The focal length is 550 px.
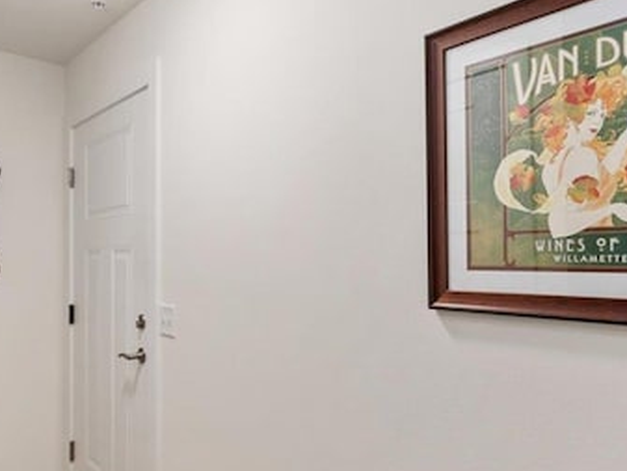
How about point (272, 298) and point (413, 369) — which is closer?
point (413, 369)

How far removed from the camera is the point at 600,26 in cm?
101

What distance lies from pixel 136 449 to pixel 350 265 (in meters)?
1.57

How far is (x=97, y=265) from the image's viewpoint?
9.30ft

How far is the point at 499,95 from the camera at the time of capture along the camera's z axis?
1.15m

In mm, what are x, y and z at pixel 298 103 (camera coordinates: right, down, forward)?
(-45, -383, 1634)

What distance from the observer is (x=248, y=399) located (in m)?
1.77

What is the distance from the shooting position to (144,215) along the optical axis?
241 cm

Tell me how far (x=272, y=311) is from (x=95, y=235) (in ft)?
5.07

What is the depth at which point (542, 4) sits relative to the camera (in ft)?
3.55

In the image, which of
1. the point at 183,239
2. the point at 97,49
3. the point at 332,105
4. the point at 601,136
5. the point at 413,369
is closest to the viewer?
the point at 601,136

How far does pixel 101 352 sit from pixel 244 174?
4.90ft

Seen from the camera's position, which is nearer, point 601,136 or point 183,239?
point 601,136

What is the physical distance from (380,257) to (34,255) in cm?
241

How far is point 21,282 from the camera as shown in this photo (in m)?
3.00

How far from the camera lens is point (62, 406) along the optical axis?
122 inches

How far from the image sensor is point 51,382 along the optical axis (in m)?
3.08

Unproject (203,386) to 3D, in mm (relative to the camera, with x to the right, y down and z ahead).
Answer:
(-402, 552, 1983)

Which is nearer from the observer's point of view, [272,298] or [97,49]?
[272,298]

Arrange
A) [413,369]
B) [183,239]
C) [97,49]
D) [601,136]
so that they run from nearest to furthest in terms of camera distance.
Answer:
1. [601,136]
2. [413,369]
3. [183,239]
4. [97,49]

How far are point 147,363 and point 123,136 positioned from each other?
106 centimetres

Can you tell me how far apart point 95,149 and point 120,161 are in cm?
32

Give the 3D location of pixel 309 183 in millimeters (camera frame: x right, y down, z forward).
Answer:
(-12, -146, 1591)
